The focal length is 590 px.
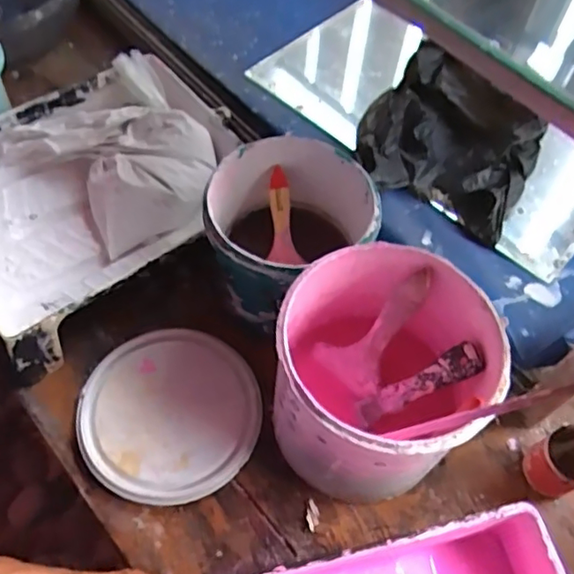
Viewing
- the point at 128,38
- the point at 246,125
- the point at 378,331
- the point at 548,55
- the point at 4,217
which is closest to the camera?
the point at 378,331

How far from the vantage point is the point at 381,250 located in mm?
513

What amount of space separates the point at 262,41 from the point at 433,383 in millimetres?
655

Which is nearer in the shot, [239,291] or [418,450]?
[418,450]

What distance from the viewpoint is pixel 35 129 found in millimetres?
729

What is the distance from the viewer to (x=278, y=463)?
1.934ft

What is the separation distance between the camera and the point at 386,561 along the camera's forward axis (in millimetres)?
506

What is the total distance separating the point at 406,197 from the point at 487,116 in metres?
0.162

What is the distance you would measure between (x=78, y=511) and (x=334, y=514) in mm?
900

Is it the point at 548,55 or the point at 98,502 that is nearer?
the point at 98,502

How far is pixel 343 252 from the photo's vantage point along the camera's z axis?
0.503 meters

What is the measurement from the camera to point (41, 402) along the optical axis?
2.025 ft

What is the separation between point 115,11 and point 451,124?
0.538m

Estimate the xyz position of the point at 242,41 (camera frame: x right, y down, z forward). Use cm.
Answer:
(-7.3, -39.6, 95.6)

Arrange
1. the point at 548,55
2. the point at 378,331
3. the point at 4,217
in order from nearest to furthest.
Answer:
the point at 378,331 → the point at 4,217 → the point at 548,55

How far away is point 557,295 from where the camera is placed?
66.7 centimetres

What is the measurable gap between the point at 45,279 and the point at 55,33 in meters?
0.430

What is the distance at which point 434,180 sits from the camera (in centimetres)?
74.5

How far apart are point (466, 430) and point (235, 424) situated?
0.258 meters

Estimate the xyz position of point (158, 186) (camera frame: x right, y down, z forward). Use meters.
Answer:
(-0.149, -0.116, 0.684)

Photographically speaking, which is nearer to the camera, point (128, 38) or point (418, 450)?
point (418, 450)

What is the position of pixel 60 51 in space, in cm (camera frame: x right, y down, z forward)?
(-34.2, -35.5, 89.4)

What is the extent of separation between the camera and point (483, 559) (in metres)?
0.533
